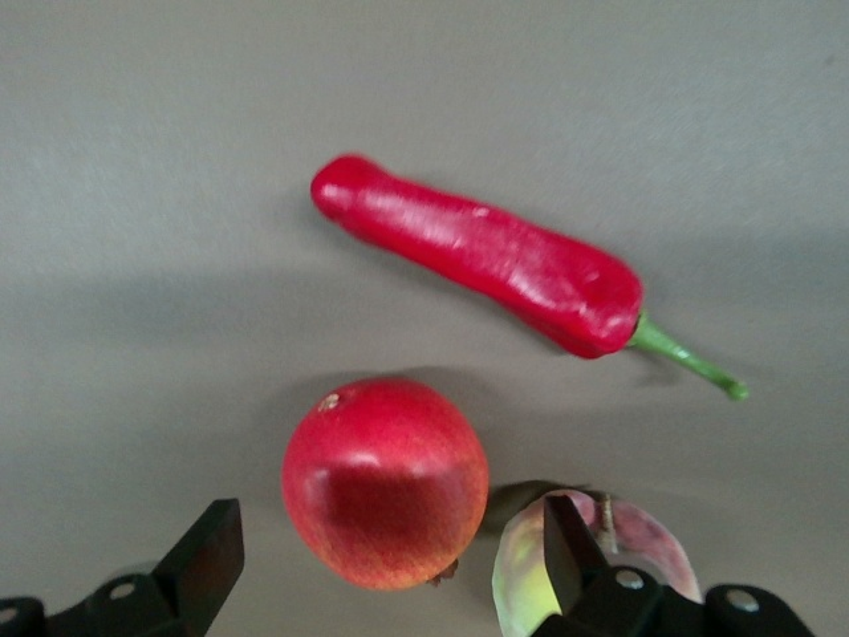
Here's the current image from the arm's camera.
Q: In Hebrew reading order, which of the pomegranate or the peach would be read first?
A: the peach
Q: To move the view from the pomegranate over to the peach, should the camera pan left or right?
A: right
